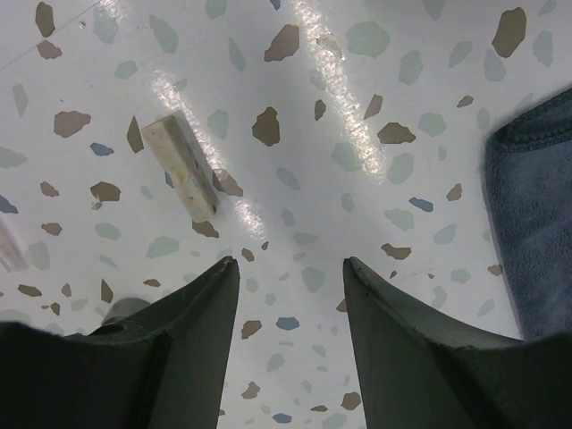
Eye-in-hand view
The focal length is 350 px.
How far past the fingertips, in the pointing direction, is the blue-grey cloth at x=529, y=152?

Around 6.1 centimetres forward.

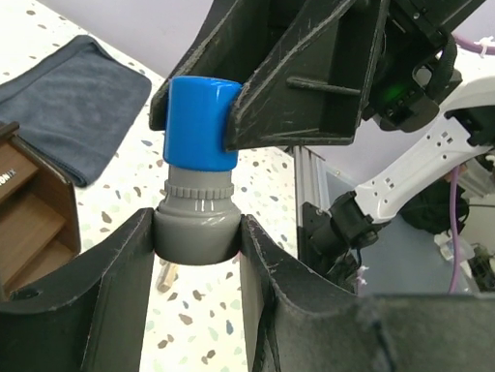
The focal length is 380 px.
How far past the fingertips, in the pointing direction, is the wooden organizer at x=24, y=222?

Around 11.1 centimetres forward.

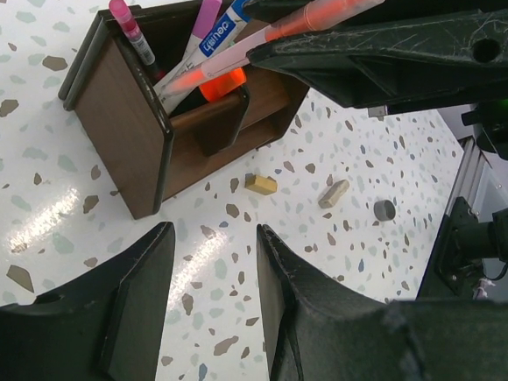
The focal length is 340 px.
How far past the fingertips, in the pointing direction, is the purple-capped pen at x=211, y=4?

Around 16.4 centimetres forward.

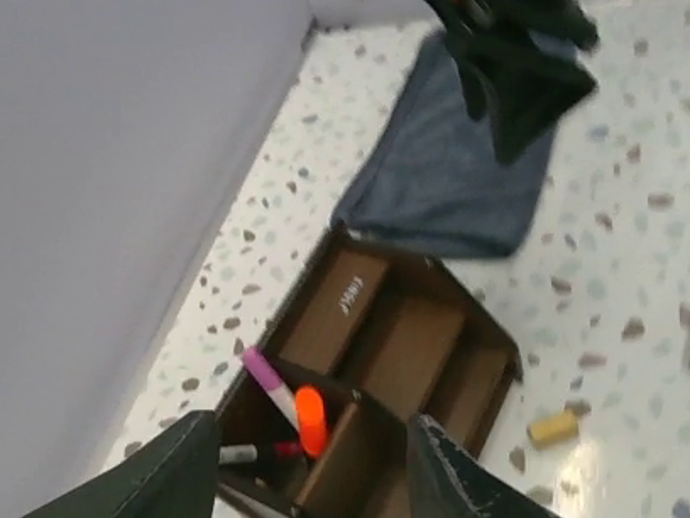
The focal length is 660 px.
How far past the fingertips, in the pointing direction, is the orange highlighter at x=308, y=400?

Around 14.9 centimetres forward.

